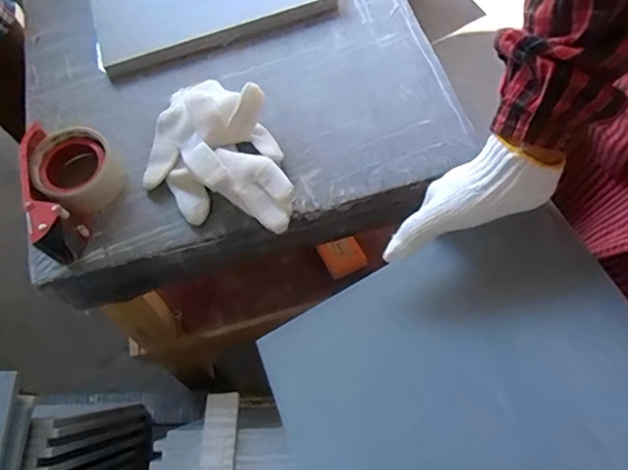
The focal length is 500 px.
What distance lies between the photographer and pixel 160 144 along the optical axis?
54.7 centimetres

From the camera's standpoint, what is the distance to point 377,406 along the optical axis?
458 mm

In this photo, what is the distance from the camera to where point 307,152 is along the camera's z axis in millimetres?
550

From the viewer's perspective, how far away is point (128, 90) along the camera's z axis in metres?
0.60

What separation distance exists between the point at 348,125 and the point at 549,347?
0.991ft

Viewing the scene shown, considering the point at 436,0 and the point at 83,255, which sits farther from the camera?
the point at 436,0

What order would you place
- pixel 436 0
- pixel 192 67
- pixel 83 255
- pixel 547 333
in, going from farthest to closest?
pixel 436 0, pixel 192 67, pixel 83 255, pixel 547 333

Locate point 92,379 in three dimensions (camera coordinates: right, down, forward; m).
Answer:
(-0.483, 0.315, 1.074)

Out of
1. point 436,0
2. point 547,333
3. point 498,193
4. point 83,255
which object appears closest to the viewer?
point 498,193

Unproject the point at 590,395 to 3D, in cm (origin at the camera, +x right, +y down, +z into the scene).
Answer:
(20.4, 11.8, 37.6)

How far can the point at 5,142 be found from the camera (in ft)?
4.62

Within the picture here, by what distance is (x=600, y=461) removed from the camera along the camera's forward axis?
353 millimetres

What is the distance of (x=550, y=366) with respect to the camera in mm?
401

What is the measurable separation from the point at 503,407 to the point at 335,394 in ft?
0.49

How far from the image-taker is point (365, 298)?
1.619ft

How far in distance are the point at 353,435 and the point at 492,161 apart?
0.27 m

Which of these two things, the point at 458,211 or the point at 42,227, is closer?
the point at 458,211

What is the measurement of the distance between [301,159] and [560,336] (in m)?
0.30

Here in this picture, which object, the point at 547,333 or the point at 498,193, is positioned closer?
the point at 498,193

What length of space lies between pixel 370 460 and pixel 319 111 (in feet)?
1.20

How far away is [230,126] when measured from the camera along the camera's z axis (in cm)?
53.3

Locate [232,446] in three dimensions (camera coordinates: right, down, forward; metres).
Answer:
(-0.093, 0.240, 0.565)

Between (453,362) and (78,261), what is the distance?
15.21 inches
